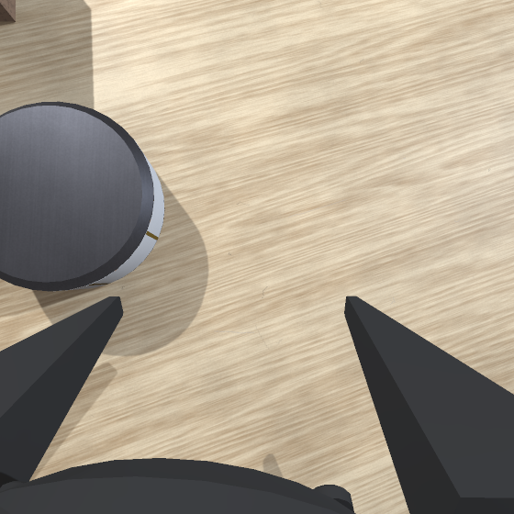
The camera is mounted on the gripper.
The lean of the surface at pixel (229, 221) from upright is 90 deg.
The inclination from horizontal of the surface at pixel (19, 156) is 0 deg.
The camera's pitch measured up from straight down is 7 deg.
